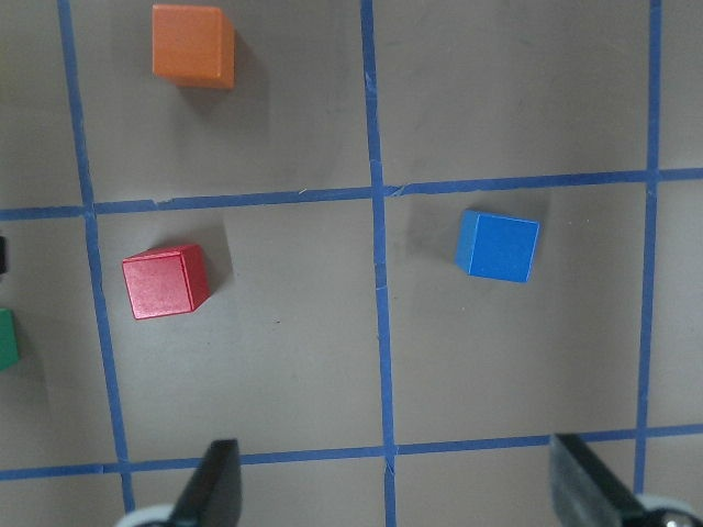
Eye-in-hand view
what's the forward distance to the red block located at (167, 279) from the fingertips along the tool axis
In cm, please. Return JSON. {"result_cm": 23.4}
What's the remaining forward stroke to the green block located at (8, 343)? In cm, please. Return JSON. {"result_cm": 27.1}
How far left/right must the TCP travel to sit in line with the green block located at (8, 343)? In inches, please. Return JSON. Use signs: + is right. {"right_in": -12.1}
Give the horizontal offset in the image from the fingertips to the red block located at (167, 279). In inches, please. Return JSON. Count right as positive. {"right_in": -6.1}
